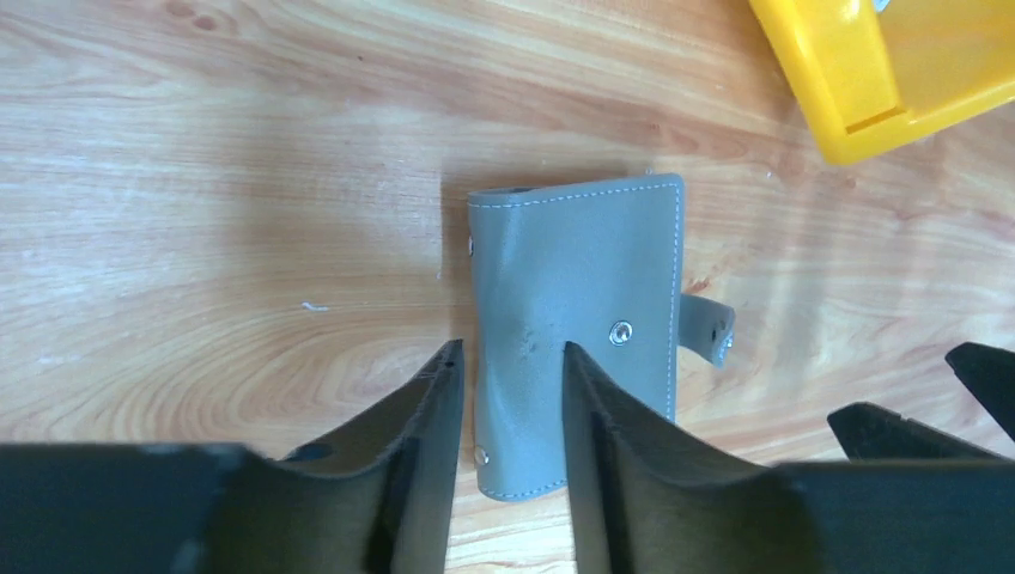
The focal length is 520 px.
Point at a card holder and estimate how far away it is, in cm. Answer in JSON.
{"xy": [576, 244], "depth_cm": 16.0}
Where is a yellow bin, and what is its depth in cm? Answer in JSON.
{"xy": [900, 71], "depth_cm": 19.2}
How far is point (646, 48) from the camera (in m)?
0.178
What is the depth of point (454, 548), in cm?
19.5
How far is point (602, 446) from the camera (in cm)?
8.6
